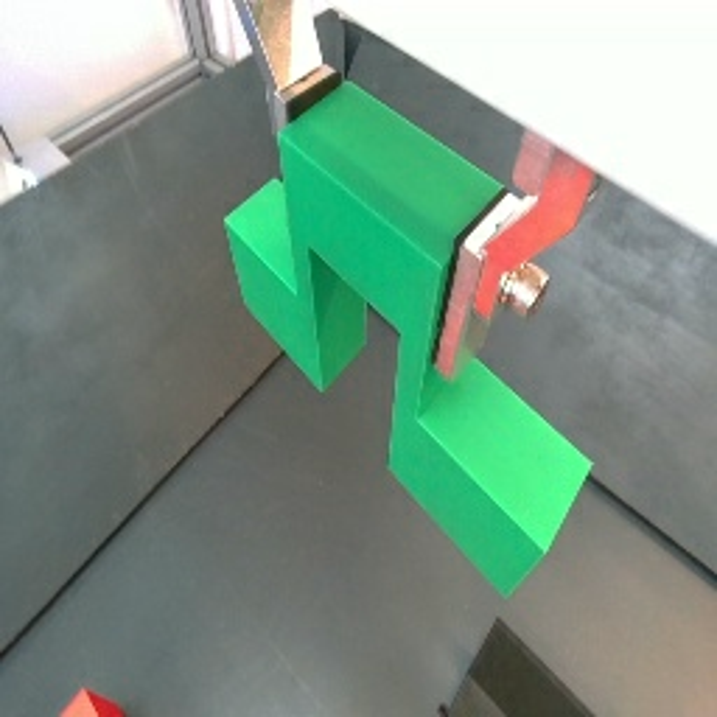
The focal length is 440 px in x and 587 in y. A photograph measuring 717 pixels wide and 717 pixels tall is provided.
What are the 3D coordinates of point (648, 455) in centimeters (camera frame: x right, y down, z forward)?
(25.2, 5.9, 36.6)

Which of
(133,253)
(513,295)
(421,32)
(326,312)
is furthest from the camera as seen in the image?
(133,253)

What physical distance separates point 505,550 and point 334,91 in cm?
13.5

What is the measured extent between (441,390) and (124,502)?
12.68 inches

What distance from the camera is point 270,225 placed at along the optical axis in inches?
8.15

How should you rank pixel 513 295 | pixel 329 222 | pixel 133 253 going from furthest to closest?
pixel 133 253
pixel 329 222
pixel 513 295

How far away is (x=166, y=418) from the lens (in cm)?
39.7

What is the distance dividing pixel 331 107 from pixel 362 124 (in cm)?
1.3

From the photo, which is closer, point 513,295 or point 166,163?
point 513,295

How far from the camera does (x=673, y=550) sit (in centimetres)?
36.6

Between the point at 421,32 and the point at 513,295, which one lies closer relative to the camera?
the point at 421,32

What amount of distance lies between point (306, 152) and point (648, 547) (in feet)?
1.280

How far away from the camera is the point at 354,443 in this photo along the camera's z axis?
0.419m

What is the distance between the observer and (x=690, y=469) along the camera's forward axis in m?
0.350

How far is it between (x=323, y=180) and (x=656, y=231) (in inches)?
13.02

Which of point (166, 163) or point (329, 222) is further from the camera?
point (166, 163)

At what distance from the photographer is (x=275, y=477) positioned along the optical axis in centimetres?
40.3

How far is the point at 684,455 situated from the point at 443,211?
1.136ft

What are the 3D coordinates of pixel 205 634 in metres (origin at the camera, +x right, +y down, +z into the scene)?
(-0.112, 0.160, 0.340)

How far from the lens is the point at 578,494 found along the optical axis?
391 millimetres

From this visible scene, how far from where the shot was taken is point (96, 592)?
1.166ft

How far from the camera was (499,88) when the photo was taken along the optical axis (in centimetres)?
7.3

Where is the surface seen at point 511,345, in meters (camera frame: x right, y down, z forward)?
(0.155, -0.011, 0.420)
